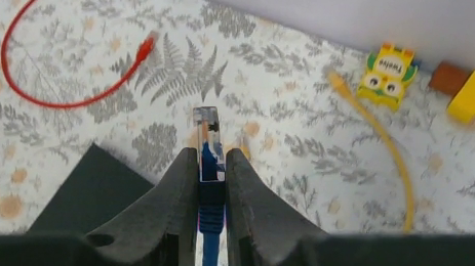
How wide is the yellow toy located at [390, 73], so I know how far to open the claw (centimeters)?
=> 4.9 centimeters.
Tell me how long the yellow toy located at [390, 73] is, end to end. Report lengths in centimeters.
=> 7.0 centimeters.
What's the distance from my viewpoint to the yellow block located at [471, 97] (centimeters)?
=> 46.0 centimeters.
